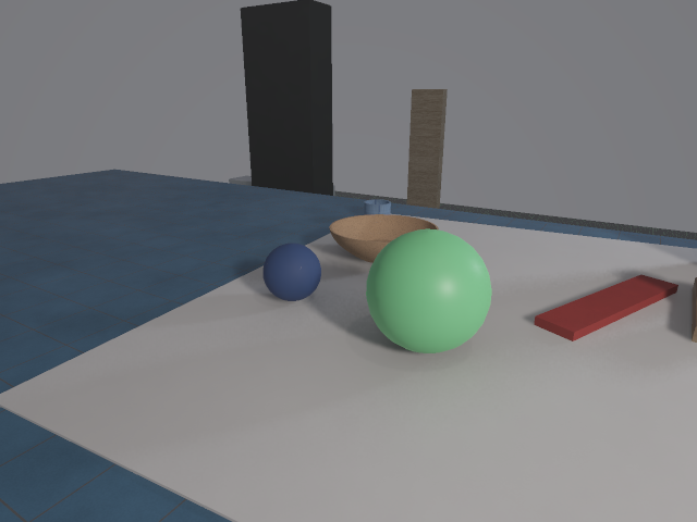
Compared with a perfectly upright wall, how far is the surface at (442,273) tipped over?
roughly 39 degrees
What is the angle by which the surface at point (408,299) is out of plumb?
roughly 13 degrees
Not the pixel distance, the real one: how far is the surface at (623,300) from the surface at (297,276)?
roughly 0.216 m
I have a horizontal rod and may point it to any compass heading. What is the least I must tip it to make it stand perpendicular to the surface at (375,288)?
roughly 12 degrees
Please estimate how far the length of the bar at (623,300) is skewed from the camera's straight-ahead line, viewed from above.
roughly 56 degrees
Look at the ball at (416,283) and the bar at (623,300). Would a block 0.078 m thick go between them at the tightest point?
no
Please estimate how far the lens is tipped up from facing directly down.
roughly 71 degrees
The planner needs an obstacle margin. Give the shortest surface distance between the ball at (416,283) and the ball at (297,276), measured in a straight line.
roughly 0.052 m
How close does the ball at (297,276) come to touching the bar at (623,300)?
roughly 0.139 m
